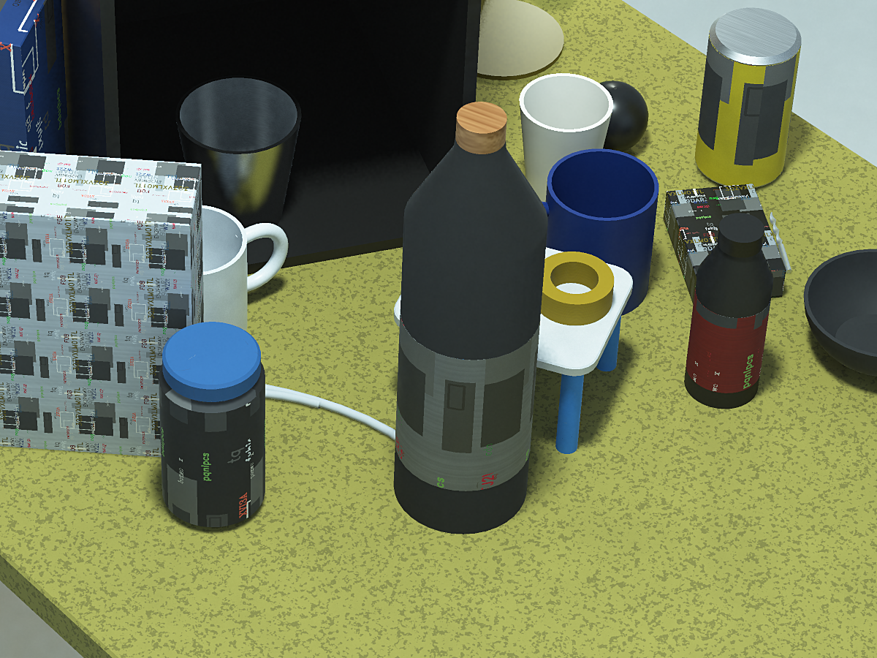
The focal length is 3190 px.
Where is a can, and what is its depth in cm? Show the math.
Pixel: (747, 97)
Endpoints: (737, 184), (758, 8)
Size in the image = sqrt((758 - 737)^2 + (184 - 8)^2) = 177 px
Physical size: about 13.0 cm
Depth = focal length * physical size / size in the image = 3190 * 13.0 / 177 = 234.3 cm
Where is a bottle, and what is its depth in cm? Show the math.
Pixel: (469, 333)
Endpoints: (400, 313), (539, 322)
Size in the image = sqrt((539 - 400)^2 + (322 - 313)^2) = 139 px
Physical size: about 8.7 cm
Depth = focal length * physical size / size in the image = 3190 * 8.7 / 139 = 199.7 cm
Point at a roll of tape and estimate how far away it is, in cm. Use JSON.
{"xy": [576, 303], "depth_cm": 209.0}
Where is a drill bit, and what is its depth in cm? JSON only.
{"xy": [780, 244], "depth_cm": 228.8}
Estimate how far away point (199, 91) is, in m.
2.247
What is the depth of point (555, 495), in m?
2.101
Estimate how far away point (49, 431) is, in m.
2.103
